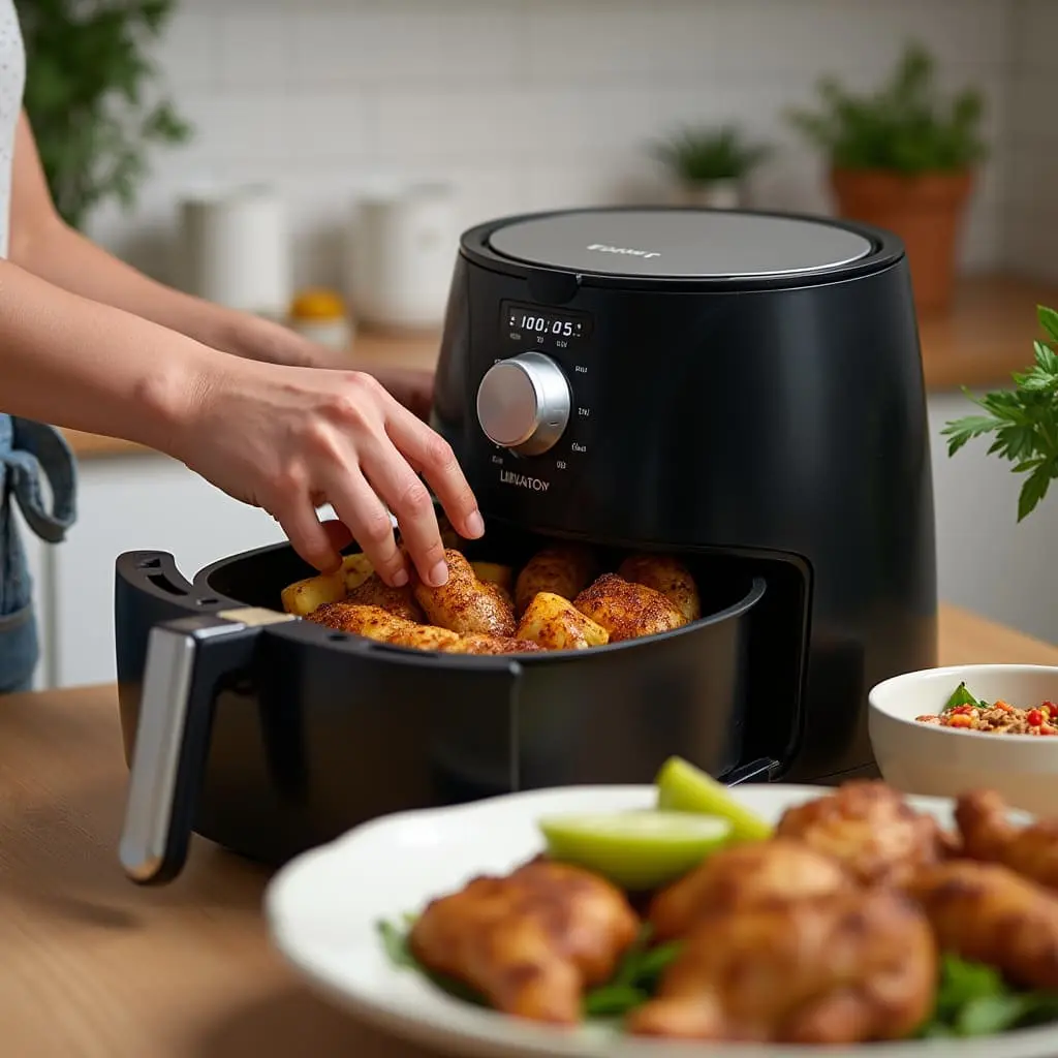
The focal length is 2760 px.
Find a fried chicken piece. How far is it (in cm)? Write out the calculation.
Location: (801, 973)
Endpoints: (631, 1014), (936, 953)
Size in pixels = sqrt((936 - 631)^2 + (1014 - 953)^2) = 311 px
Physical size: about 11.4 cm
Distance = focal length * physical size / size in pixels = 2760 * 11.4 / 311 = 101.2 cm
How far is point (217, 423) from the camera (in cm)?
130.9
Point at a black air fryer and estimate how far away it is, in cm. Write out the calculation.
Location: (617, 463)
Endpoints: (122, 843), (915, 342)
Size in pixels = sqrt((915 - 122)^2 + (843 - 342)^2) = 938 px
Physical size: about 46.0 cm
Distance = focal length * physical size / size in pixels = 2760 * 46.0 / 938 = 135.4 cm
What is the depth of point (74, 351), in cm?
134.6
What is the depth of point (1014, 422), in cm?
133.9
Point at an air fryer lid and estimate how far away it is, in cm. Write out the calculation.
Location: (679, 245)
Endpoints: (489, 238), (873, 248)
Size in pixels = sqrt((873 - 489)^2 + (248 - 238)^2) = 384 px
Physical size: about 20.1 cm
Distance = focal length * physical size / size in pixels = 2760 * 20.1 / 384 = 144.5 cm
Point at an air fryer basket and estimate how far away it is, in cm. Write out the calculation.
Location: (401, 712)
Endpoints: (126, 717), (792, 696)
Size in pixels = sqrt((792 - 126)^2 + (717 - 696)^2) = 666 px
Physical size: about 29.7 cm
Distance = focal length * physical size / size in pixels = 2760 * 29.7 / 666 = 123.1 cm
